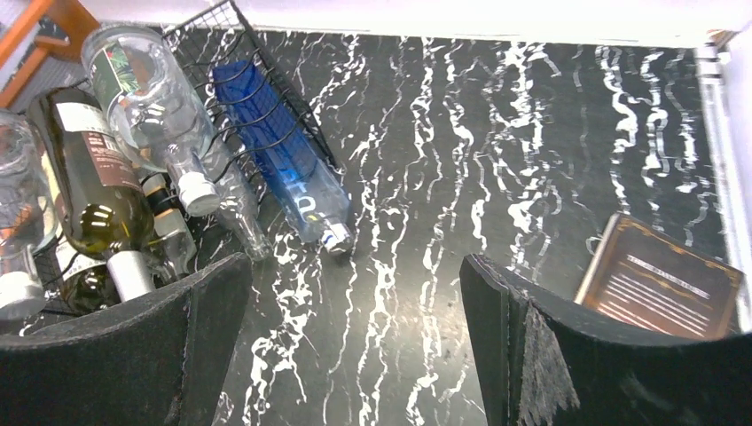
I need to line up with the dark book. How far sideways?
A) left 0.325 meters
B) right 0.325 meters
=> B
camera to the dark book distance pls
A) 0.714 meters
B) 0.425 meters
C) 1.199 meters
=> B
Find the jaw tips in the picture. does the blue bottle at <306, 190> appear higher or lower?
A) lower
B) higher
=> B
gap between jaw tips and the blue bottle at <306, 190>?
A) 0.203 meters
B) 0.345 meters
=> B
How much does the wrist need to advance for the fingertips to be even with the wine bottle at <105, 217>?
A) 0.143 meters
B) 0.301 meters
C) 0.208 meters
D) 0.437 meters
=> A
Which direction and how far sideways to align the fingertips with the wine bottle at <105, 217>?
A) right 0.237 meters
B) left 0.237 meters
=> B
